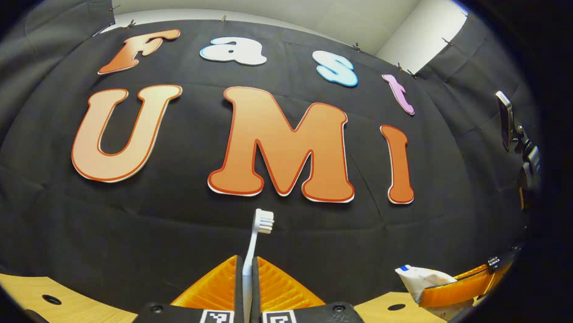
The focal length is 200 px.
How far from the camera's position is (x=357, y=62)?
2.569 feet

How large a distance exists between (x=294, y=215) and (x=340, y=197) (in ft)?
0.41

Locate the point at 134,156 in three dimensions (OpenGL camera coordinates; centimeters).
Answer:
(-32.0, 1.7, -32.5)

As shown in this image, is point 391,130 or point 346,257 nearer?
point 346,257

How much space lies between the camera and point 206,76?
0.48 meters

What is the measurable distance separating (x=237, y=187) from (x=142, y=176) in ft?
0.66

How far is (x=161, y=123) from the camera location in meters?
0.38

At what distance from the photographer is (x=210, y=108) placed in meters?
0.44

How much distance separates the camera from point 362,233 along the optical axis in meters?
0.43

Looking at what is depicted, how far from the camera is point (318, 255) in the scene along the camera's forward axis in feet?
1.21

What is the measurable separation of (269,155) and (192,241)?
0.836ft

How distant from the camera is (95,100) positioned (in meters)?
0.33

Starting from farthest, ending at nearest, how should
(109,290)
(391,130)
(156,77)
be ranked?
1. (391,130)
2. (156,77)
3. (109,290)

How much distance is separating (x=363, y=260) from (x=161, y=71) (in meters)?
0.81

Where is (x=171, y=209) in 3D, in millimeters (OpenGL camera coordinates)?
(-215, -102, -313)

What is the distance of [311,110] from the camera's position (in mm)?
536

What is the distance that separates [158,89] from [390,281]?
889 mm

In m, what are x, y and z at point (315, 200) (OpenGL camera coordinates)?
(0.065, -0.093, -0.415)

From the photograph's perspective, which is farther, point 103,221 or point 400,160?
point 400,160

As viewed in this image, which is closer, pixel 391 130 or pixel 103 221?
pixel 103 221

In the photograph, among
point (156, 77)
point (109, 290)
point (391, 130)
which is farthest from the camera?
point (391, 130)

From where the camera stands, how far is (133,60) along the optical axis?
1.399 feet

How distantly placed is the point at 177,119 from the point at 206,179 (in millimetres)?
186
